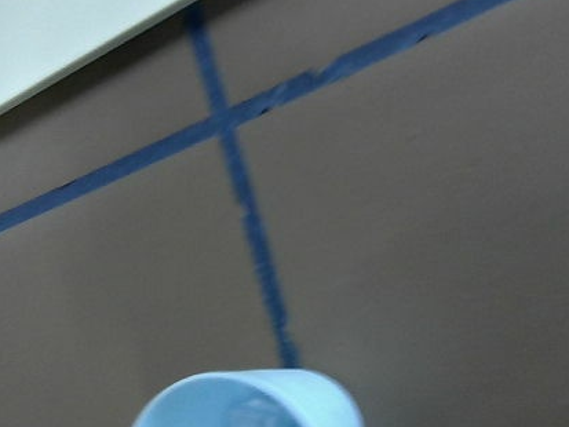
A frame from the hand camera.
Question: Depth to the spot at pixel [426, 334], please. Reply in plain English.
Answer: Relative to the camera, the spot at pixel [426, 334] sits at a depth of 267 mm.

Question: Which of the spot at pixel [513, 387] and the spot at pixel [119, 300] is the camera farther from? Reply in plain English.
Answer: Of the spot at pixel [513, 387] and the spot at pixel [119, 300], the more remote from the camera is the spot at pixel [119, 300].

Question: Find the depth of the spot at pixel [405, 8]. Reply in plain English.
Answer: In this image, the depth of the spot at pixel [405, 8] is roughly 283 mm.

